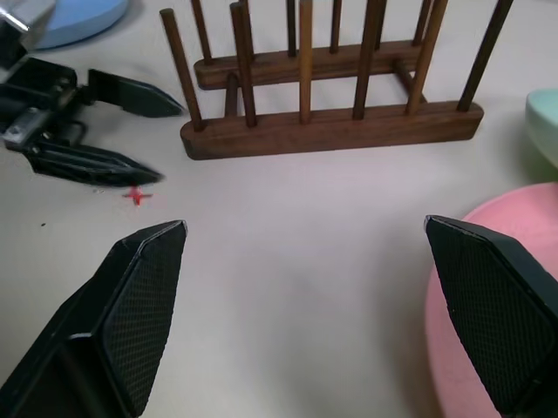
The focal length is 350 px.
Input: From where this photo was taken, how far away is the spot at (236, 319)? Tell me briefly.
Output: 0.172 m or so.
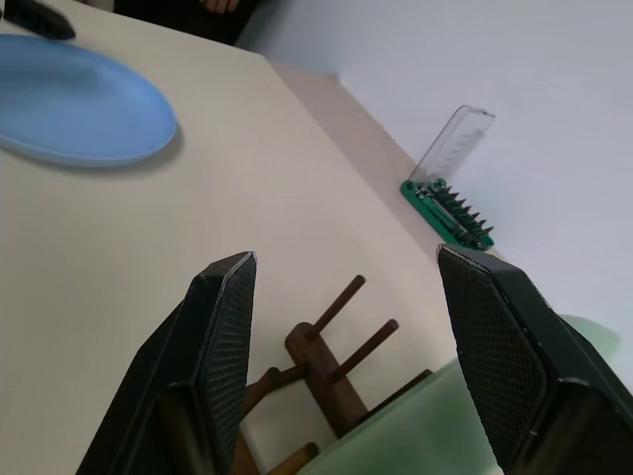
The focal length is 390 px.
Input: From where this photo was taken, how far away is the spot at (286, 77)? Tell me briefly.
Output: 0.737 m or so.
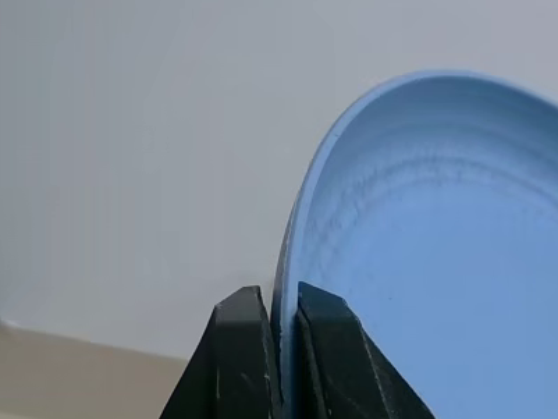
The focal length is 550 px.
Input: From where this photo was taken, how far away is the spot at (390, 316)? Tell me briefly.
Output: 0.132 m or so.
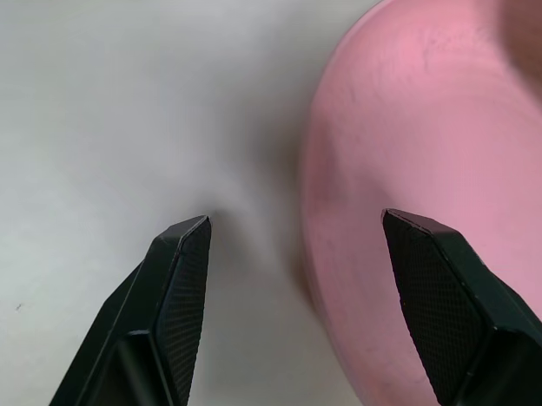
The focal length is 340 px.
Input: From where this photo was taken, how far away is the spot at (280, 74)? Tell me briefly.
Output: 0.134 m or so.
